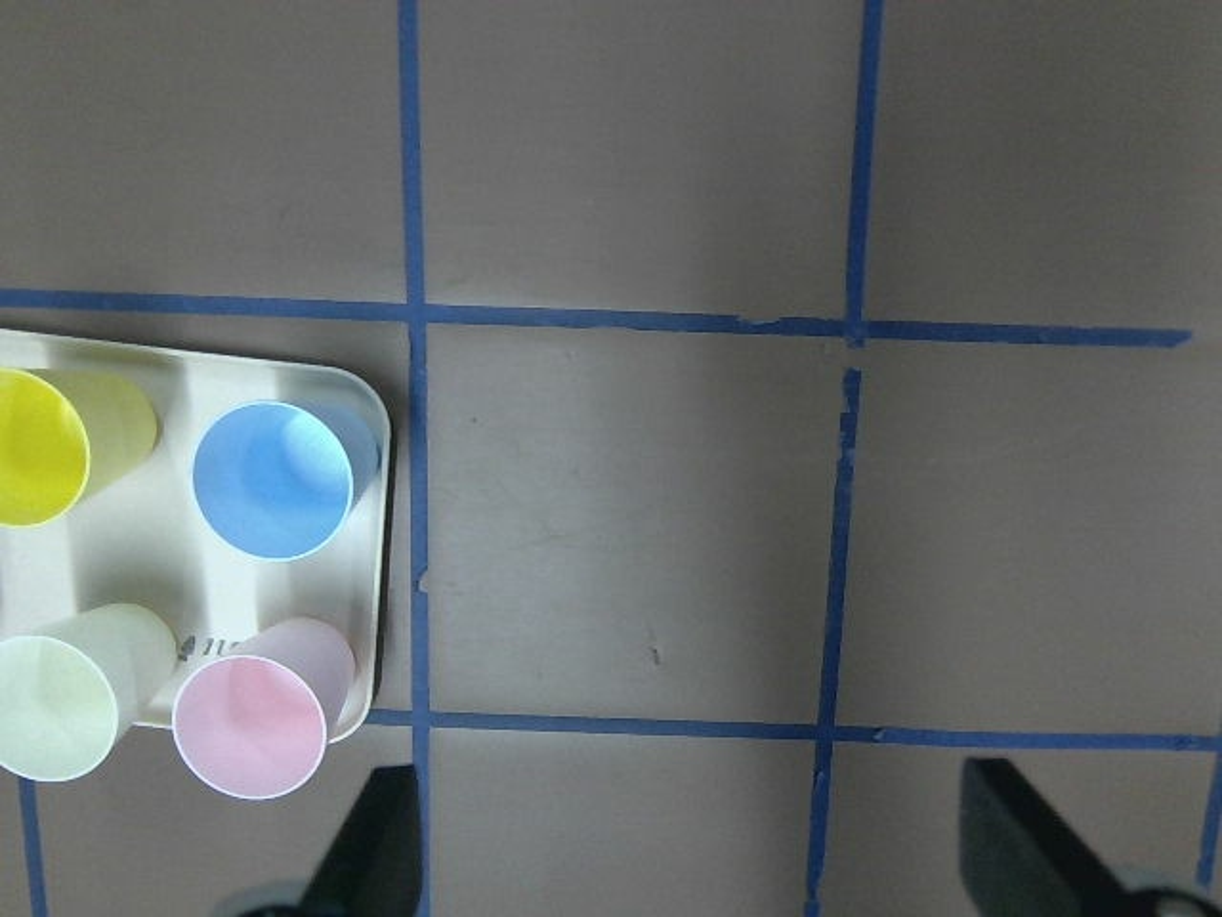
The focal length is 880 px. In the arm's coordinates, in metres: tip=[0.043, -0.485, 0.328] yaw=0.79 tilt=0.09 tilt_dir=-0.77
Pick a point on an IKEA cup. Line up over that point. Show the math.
IKEA cup: at (79, 679)
Spot straight below the gripper: (638, 449)
Gap right in the picture: about -0.285 m
Gap up in the picture: about -0.107 m
Picture right, in the arm's axes = (cos(yaw), sin(yaw)) = (cos(0.79), sin(0.79)) = (0.704, 0.710)
Picture up, in the arm's axes = (-sin(yaw), cos(yaw)) = (-0.710, 0.704)
Move = gap right * picture right + gap up * picture up = -0.285 * (0.704, 0.710) + (-0.107) * (-0.710, 0.704) = (-0.125, -0.278) m
Goal = tip + move = (0.043, -0.485) + (-0.125, -0.278) = (-0.082, -0.763) m
Distance to move = sqrt((-0.125)^2 + (-0.278)^2) = 0.305 m
Lined up to begin with (within 0.02 m)? 0.305 >= 0.02, so no
